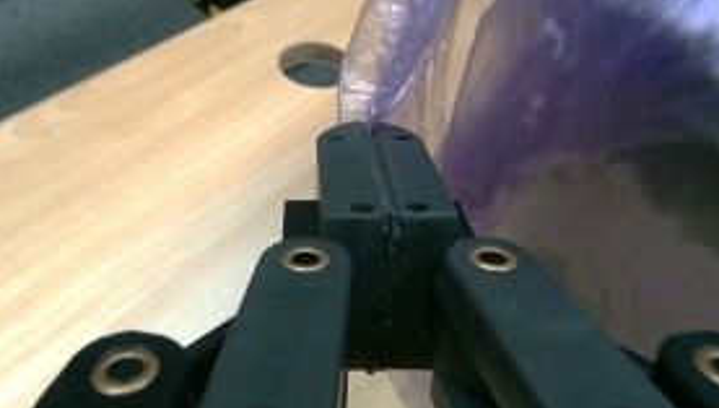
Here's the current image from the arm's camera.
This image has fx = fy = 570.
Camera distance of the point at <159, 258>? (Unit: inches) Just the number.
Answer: 10.0
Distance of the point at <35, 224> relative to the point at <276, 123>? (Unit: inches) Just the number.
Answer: 5.4
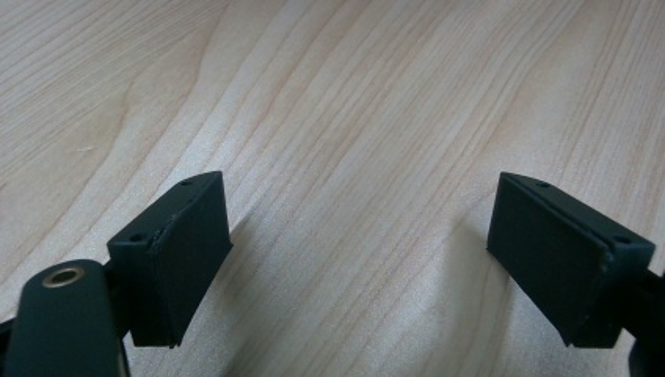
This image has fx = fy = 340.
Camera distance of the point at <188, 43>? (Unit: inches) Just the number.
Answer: 5.4
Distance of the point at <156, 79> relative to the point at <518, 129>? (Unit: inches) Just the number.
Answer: 5.3
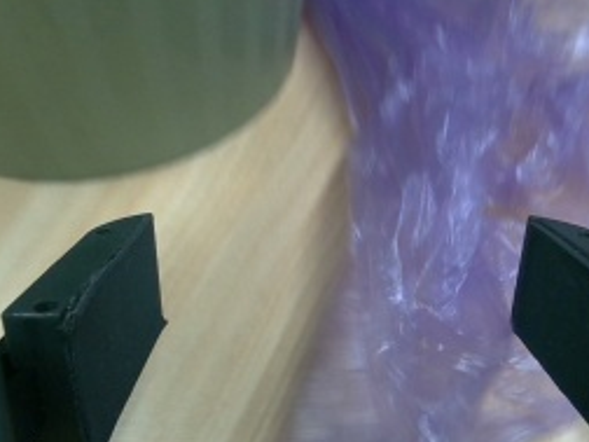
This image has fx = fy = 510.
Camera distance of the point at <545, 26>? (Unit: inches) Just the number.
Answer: 9.2
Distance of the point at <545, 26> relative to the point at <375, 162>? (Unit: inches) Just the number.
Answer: 4.8
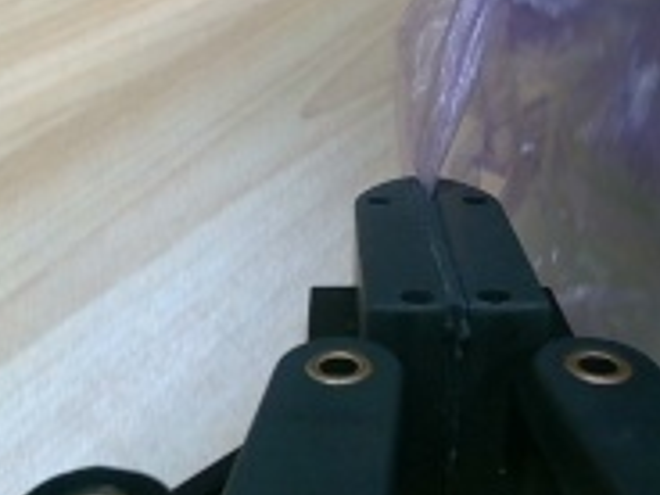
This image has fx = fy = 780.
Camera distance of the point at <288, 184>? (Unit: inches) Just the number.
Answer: 7.7
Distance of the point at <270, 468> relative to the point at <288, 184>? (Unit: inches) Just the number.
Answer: 5.4
